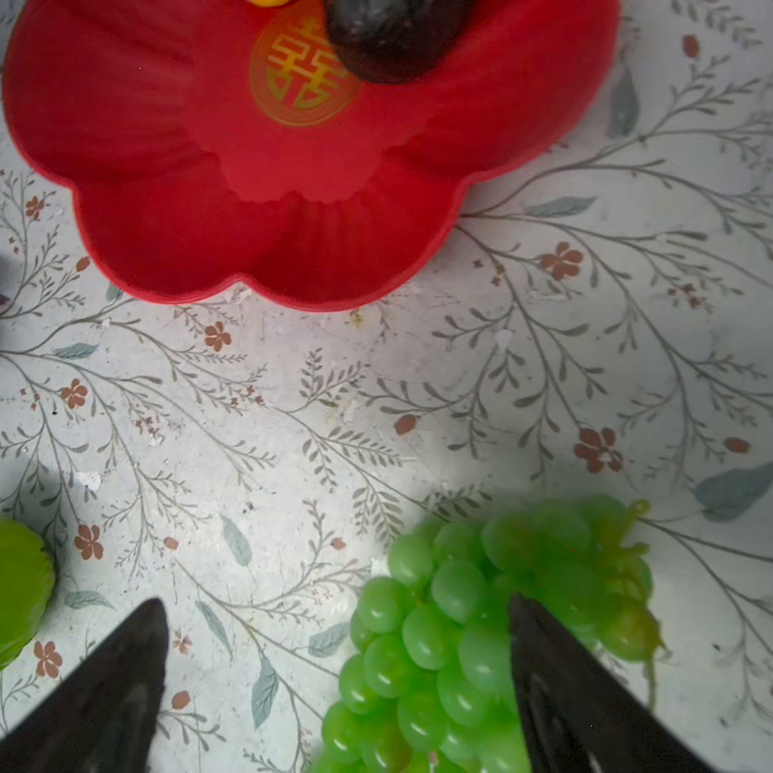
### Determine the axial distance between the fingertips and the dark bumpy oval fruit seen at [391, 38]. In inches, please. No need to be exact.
The dark bumpy oval fruit seen at [391, 38] is 5 inches ahead.

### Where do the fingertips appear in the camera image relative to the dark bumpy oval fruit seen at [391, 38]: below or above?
The fingertips appear below the dark bumpy oval fruit seen at [391, 38] in the camera image.

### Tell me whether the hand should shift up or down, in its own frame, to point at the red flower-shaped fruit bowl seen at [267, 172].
For pointing at the red flower-shaped fruit bowl seen at [267, 172], the required vertical shift in the end effector's frame is up.

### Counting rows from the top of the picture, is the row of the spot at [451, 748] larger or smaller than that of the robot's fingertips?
The row number is larger for the spot at [451, 748].

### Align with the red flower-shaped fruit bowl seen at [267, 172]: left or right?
It's left for the red flower-shaped fruit bowl seen at [267, 172].

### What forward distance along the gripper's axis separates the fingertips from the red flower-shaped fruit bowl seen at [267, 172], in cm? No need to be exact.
Around 17 centimetres forward.

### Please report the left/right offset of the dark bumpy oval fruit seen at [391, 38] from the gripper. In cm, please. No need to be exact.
Something like 2 centimetres right.

